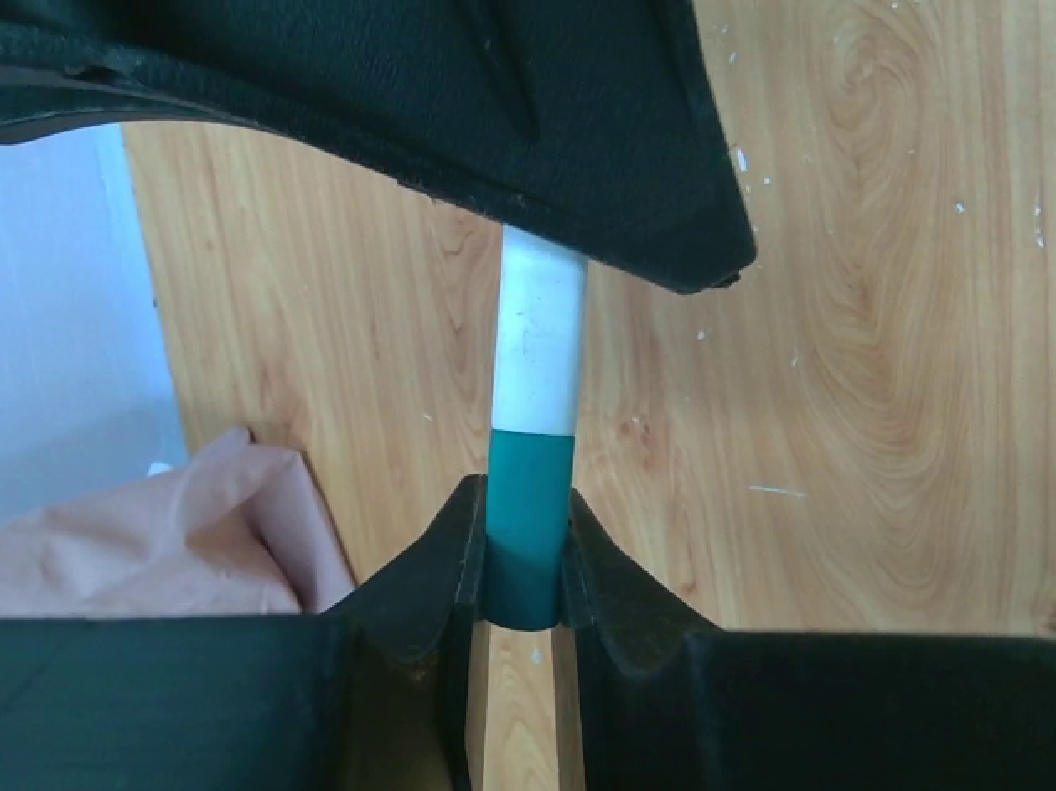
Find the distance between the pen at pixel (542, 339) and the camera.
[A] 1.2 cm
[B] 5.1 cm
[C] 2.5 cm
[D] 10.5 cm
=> [D] 10.5 cm
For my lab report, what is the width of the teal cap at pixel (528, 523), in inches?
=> 0.5 in.
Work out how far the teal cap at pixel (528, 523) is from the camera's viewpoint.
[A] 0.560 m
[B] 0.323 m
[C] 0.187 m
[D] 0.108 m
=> [D] 0.108 m
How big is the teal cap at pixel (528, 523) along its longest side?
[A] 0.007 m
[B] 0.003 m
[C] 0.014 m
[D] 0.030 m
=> [D] 0.030 m
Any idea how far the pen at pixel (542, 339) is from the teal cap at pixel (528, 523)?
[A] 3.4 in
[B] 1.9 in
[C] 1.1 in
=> [C] 1.1 in
